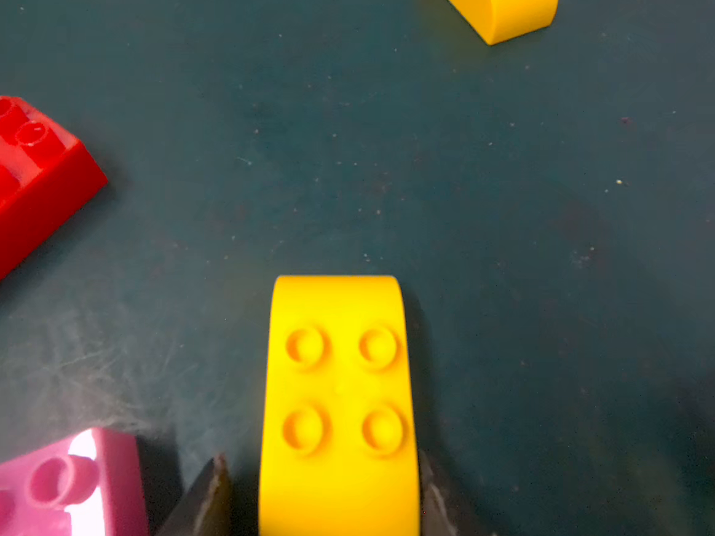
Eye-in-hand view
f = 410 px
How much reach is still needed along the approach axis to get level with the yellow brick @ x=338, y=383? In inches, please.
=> 0.3 inches
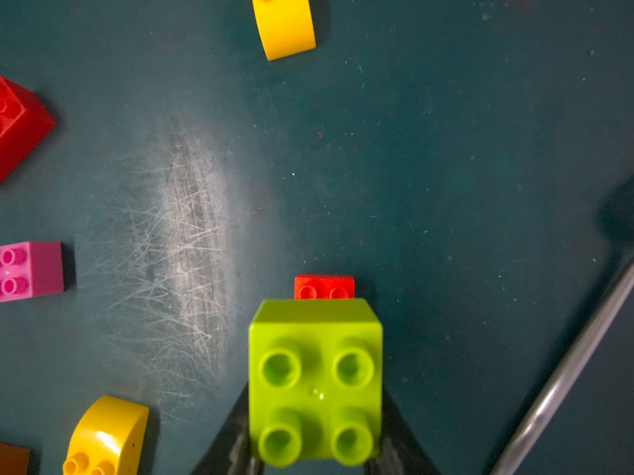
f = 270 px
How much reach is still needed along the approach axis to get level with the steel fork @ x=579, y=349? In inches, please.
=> 1.5 inches
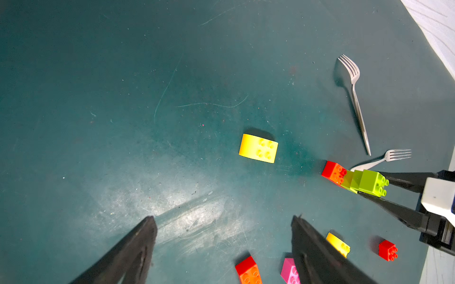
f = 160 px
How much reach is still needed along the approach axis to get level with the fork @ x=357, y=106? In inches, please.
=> 10.4 inches
